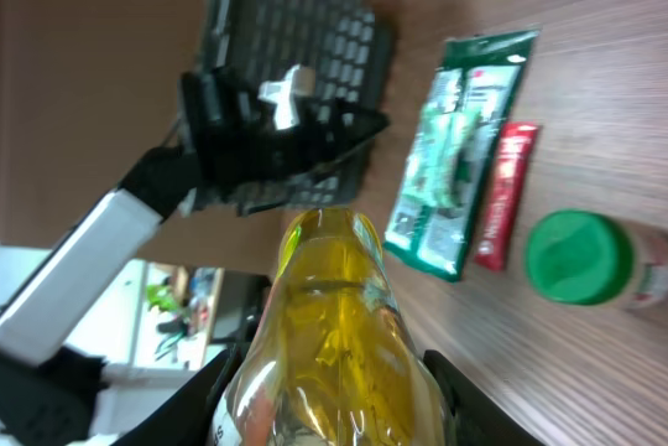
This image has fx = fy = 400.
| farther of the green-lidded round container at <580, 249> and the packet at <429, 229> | The packet. |
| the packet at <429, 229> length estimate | 290 millimetres. |
